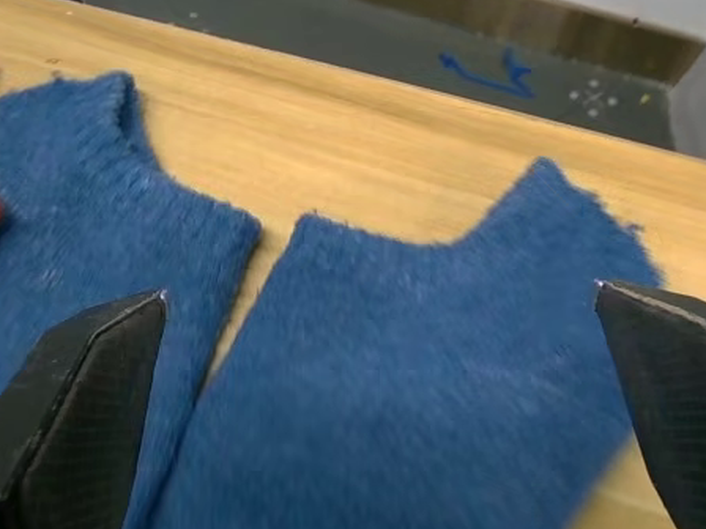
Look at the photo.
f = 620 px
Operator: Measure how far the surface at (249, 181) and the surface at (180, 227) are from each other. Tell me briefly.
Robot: ~24 mm
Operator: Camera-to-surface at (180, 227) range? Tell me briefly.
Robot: Its depth is about 165 mm.
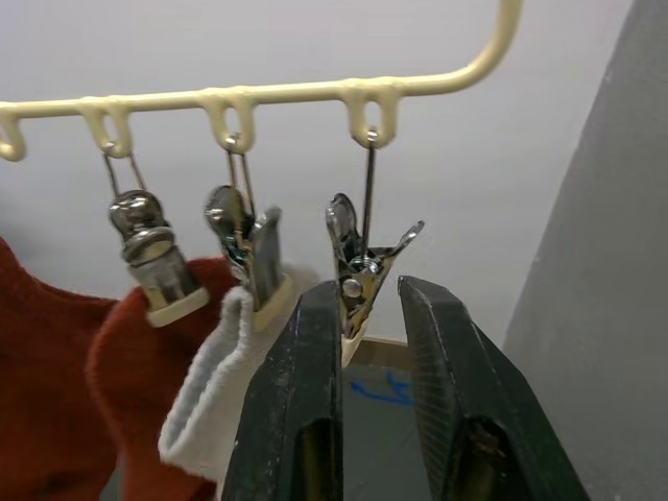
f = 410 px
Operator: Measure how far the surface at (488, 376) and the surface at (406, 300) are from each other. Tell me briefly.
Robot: ~31 mm
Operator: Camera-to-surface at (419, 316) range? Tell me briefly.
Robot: Its depth is about 85 mm.
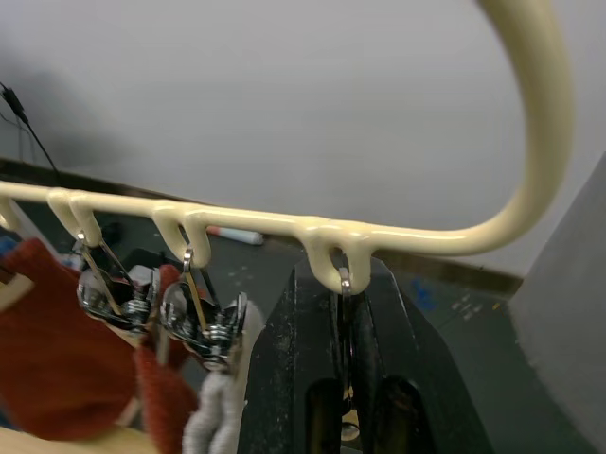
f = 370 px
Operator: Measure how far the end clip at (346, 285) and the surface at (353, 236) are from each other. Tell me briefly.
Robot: ~12 mm
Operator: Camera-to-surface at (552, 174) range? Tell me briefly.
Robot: Its depth is about 63 mm.
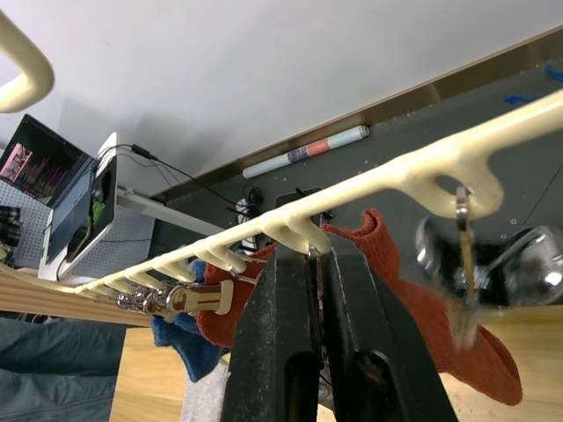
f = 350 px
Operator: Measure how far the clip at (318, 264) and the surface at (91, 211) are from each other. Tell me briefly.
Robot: ~1108 mm
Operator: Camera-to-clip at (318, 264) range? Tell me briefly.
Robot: Its depth is about 84 mm.
